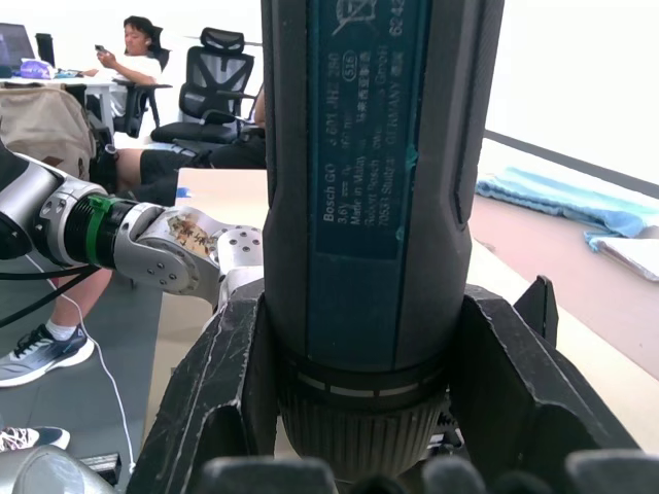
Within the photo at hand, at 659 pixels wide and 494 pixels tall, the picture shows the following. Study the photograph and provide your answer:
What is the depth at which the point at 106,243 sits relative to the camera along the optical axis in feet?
0.944

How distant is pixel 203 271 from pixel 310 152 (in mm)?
243

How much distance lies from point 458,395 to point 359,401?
20 mm

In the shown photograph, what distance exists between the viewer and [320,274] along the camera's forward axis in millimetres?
65

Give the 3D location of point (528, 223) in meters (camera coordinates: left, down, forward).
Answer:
(-0.305, -0.034, 0.634)

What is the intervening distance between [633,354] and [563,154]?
81.1 centimetres

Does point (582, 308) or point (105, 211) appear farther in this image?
point (582, 308)

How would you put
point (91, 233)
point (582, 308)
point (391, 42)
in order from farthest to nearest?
1. point (582, 308)
2. point (91, 233)
3. point (391, 42)

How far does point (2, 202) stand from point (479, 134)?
1.053ft

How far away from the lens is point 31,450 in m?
0.338

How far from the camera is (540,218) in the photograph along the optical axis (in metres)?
0.660

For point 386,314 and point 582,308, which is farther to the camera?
point 582,308

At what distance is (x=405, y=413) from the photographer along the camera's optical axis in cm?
7.5

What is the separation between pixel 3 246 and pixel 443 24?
0.331m

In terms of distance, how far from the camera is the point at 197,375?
0.199ft

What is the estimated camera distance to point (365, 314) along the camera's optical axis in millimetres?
66

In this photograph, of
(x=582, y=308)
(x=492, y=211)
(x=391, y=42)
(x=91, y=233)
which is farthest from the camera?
(x=492, y=211)

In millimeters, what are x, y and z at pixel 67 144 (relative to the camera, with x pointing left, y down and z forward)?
(725, -276, 1098)

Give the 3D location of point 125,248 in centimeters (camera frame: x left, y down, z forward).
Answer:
(14.6, 0.2, 28.5)

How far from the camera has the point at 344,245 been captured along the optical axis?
0.206ft

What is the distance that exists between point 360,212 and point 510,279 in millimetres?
443

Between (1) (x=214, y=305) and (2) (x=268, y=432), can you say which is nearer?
(2) (x=268, y=432)

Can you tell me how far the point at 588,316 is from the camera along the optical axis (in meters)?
0.399
